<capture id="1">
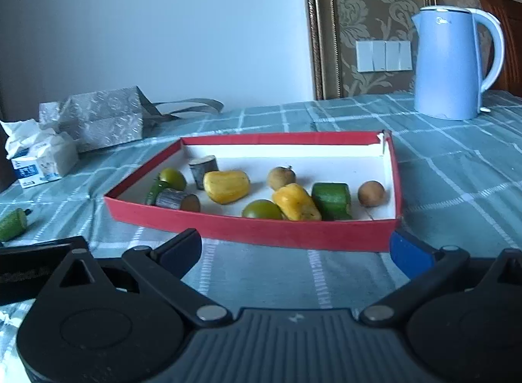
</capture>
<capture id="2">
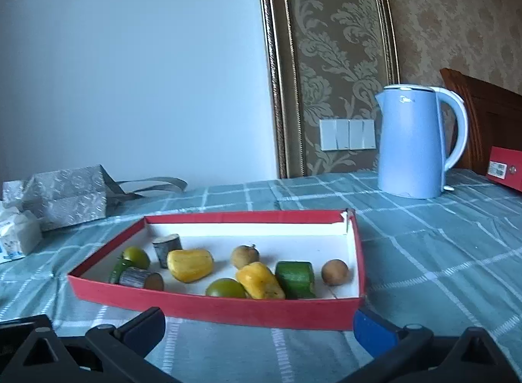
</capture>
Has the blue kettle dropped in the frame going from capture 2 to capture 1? no
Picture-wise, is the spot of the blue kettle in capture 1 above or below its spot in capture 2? above
